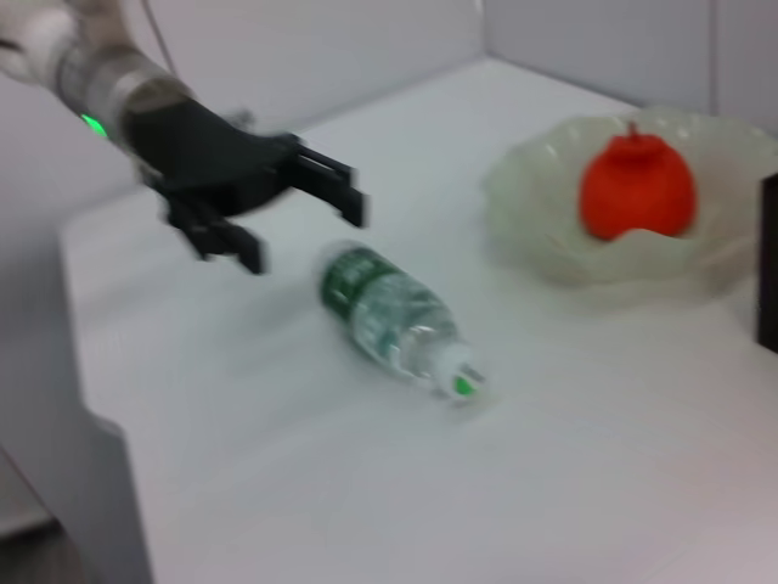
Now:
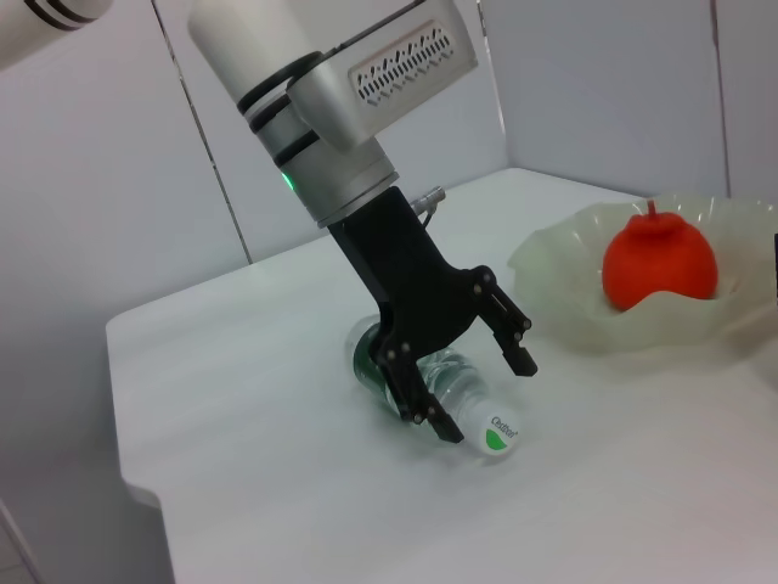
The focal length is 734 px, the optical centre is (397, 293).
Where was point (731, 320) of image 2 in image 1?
[707, 253]
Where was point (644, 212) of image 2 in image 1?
[626, 133]
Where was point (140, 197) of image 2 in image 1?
hidden
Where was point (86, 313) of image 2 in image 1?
[39, 217]
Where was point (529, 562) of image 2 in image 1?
[493, 515]
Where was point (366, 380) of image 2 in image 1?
[333, 313]
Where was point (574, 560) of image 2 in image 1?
[538, 514]
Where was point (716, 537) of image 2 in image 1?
[679, 494]
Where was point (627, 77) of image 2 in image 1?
out of view
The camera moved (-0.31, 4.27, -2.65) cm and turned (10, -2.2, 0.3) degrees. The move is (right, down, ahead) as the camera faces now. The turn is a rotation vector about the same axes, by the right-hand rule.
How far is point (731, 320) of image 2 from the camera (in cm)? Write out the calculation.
Same point in image 1: (707, 253)
Lens distortion: small
With the camera's turn undone = (707, 253) rotated by (-10, 2.2, -0.3) degrees = (743, 380)
Shift in y = 380 - 320 = 60 px
Pixels from centre = 380 - 293 = 87 px
Depth = (focal length * move down - pixels from centre * move ahead) / shift = (734 * 4.27 - 87 * (-2.65)) / 60 = (3134.18 - (-230.55)) / 60 = 3364.73 / 60 = 56.1 cm
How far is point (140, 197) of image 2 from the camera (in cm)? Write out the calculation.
Same point in image 1: hidden, so can't triangulate
Depth: about 91.1 cm
